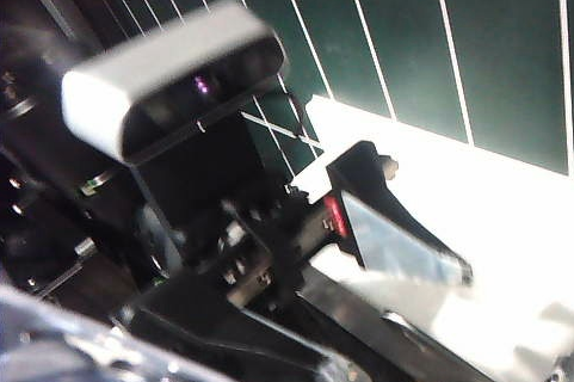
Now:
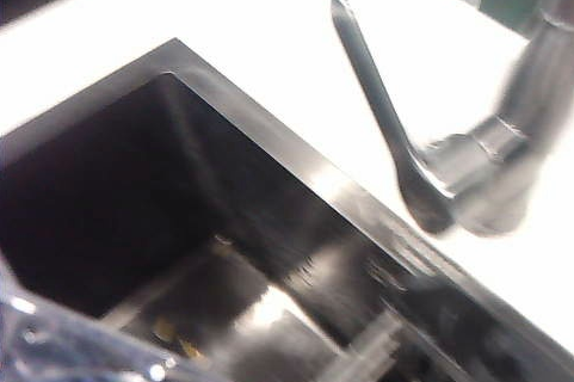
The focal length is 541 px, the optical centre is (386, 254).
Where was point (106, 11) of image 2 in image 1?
hidden
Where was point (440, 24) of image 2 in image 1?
[546, 202]
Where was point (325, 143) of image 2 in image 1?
[450, 345]
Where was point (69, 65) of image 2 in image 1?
hidden
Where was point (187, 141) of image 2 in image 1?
hidden
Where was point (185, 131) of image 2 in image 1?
[323, 347]
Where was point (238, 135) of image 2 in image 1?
[365, 350]
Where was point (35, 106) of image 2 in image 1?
hidden
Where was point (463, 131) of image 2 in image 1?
out of view
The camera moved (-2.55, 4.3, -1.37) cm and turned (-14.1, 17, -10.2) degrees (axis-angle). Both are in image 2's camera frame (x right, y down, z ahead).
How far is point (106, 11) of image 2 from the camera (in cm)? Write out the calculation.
Same point in image 1: hidden, so can't triangulate
Estimated depth ~ 42.1 cm
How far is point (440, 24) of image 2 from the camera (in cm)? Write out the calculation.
Same point in image 1: (546, 202)
Lens distortion: small
Corrected for the turn = (546, 202) rotated by (14.1, -17, 10.2) degrees = (403, 83)
Disparity in y = 83 - 24 = 59 px
Pixels from centre = 83 - 254 = -171 px
Depth = (focal length * move down - pixels from centre * move ahead) / disparity = (541 * 4.3 - (-171) * (-1.37)) / 59 = (2326.3 - 234.27) / 59 = 2092.03 / 59 = 35.5 cm
